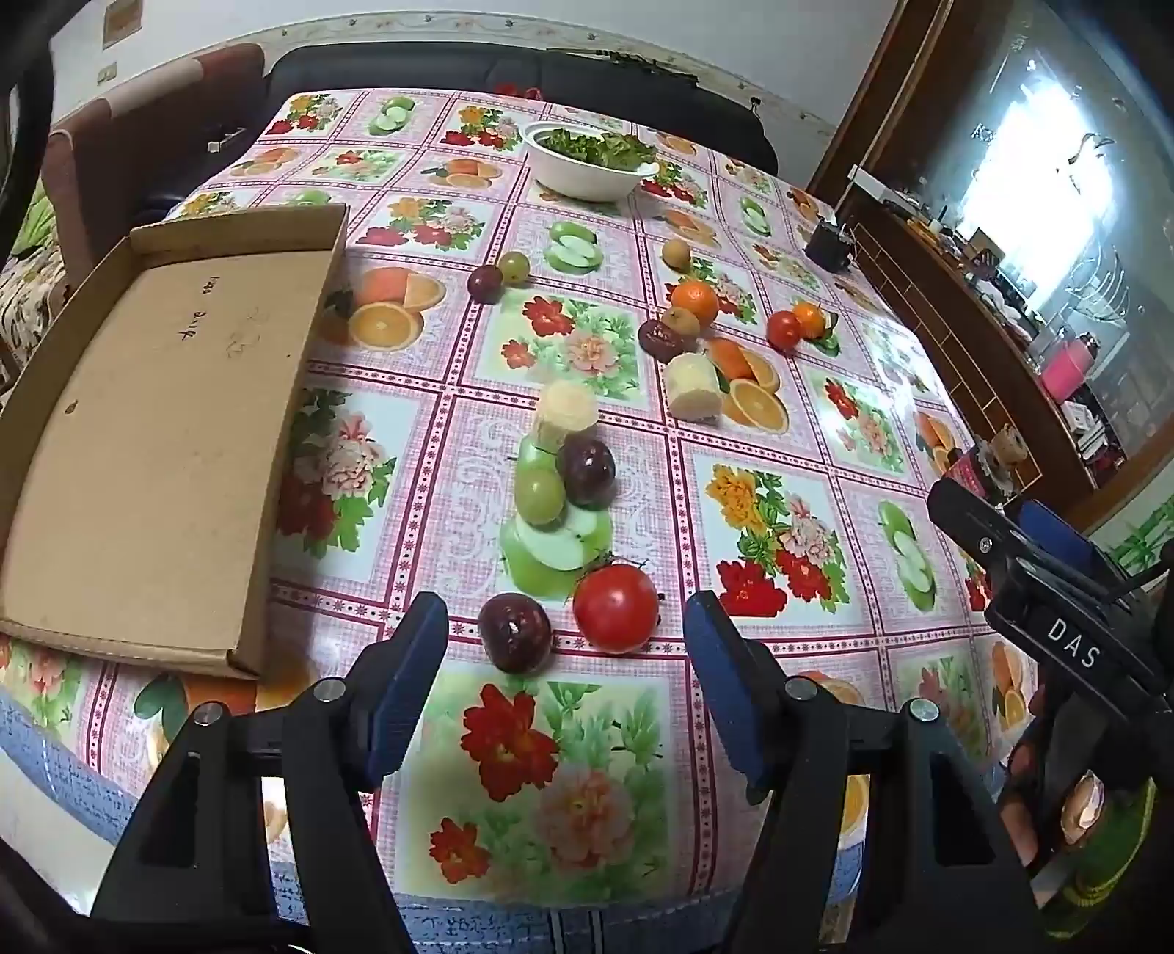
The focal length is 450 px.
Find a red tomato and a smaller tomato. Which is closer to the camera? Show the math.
Red tomato: pixel (614, 607), depth ≈ 15.4 cm
Smaller tomato: pixel (783, 329), depth ≈ 32.2 cm
Compare the depths: 15.4 < 32.2
Answer: red tomato
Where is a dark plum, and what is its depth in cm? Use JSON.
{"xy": [515, 633], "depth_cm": 14.4}
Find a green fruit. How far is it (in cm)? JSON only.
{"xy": [541, 494], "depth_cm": 18.7}
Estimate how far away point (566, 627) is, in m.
0.17
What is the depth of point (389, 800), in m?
0.12
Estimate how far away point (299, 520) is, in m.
0.17
